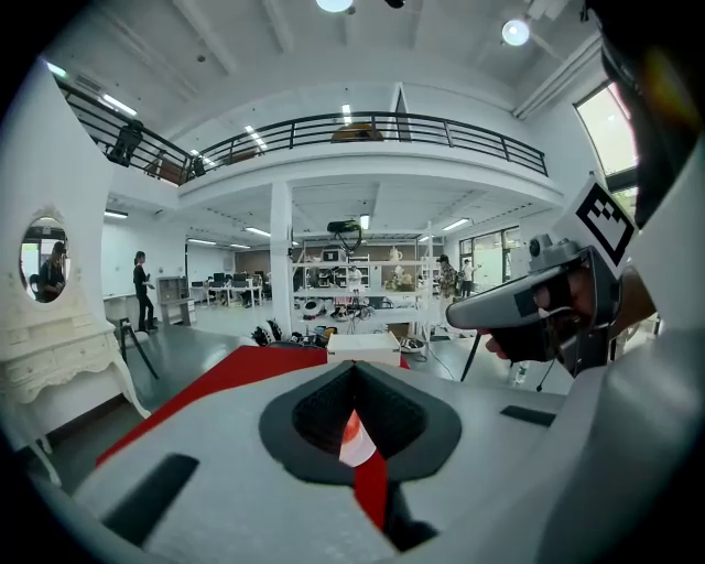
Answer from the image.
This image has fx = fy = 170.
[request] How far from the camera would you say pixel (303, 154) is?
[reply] 196.4 cm
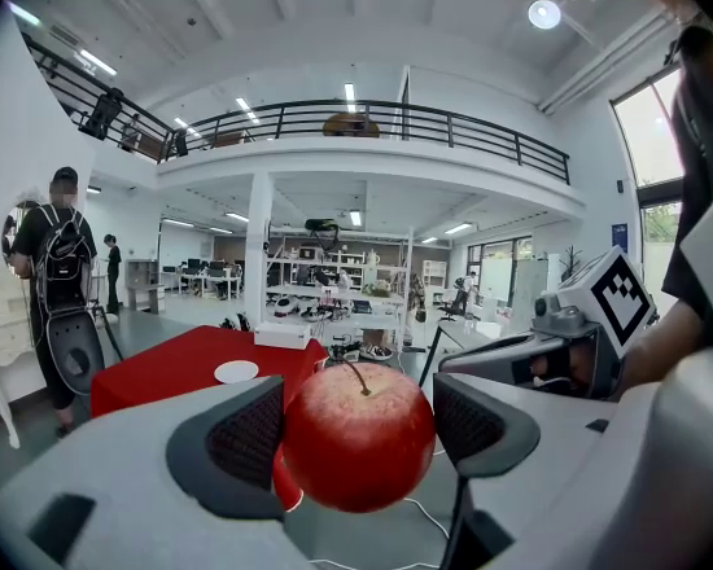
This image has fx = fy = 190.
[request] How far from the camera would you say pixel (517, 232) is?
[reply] 409.0 cm
